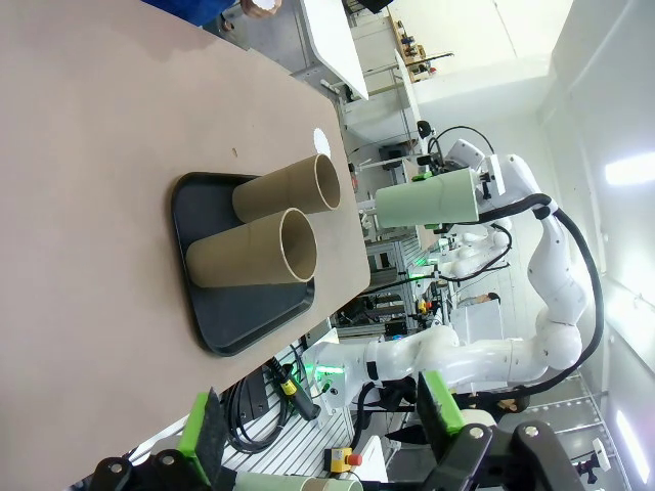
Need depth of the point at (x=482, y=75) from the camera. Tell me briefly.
Along the camera's viewing axis, the point at (x=482, y=75) is 3191 millimetres out.
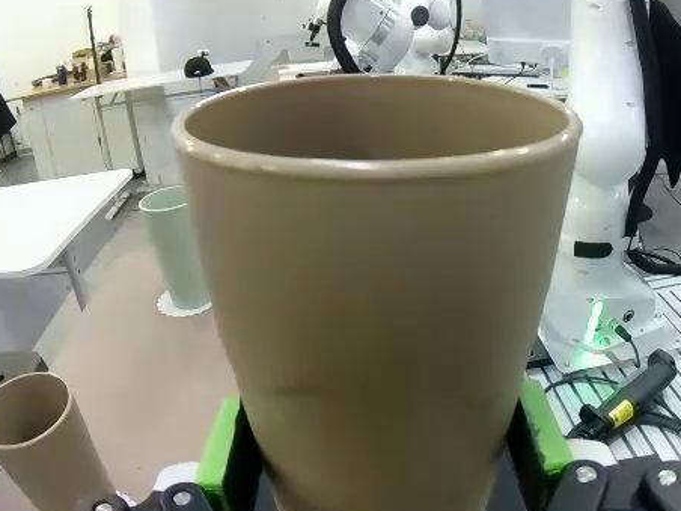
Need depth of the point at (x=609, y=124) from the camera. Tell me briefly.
Along the camera's viewing axis, the point at (x=609, y=124) is 612 millimetres out.
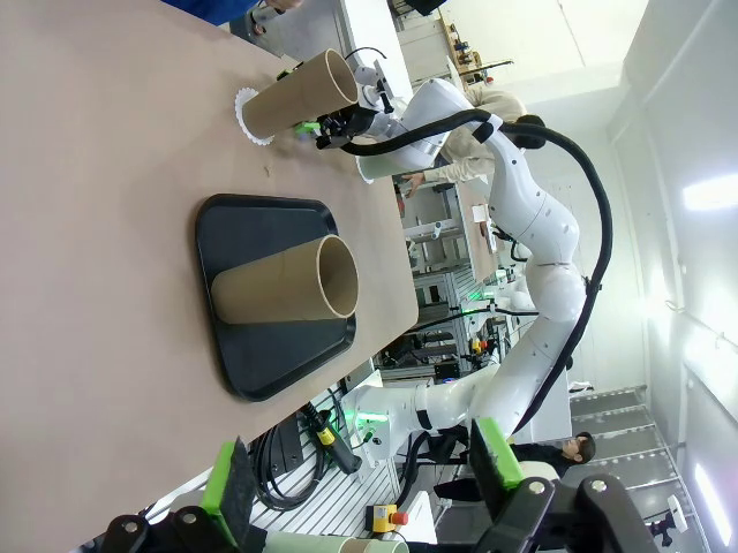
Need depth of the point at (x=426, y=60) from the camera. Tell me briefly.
Along the camera's viewing axis, the point at (x=426, y=60) is 3465 millimetres out.
